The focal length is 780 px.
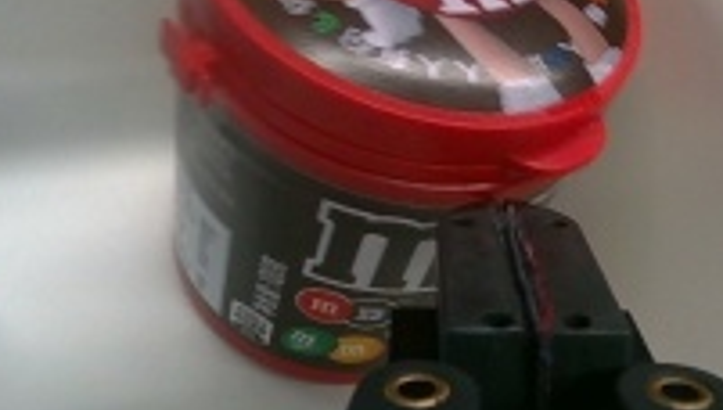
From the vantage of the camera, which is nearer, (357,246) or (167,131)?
(357,246)

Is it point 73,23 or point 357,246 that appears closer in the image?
point 357,246

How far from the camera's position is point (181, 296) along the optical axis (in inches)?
5.96

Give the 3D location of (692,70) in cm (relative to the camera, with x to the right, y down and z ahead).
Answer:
(5.2, -2.1, 12.0)

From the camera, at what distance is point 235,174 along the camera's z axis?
111 mm

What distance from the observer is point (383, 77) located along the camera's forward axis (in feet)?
0.313

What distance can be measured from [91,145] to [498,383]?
0.121m

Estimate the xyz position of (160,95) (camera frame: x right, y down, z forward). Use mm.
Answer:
(-44, -24, 175)

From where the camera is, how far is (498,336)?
0.230 feet

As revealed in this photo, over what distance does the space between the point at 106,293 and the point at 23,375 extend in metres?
0.020

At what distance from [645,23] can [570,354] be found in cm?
7.9

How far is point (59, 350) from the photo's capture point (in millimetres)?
141

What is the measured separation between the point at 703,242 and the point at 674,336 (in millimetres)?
18

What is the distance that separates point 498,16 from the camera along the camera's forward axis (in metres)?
0.103

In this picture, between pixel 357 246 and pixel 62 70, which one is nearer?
pixel 357 246

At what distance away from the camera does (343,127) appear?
0.097 meters

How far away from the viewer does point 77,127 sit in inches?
6.58

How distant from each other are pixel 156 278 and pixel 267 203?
0.051m

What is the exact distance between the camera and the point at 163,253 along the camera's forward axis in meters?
0.156

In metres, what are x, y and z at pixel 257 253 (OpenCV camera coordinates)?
(-0.016, 0.007, 0.120)

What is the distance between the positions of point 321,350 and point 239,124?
0.046m
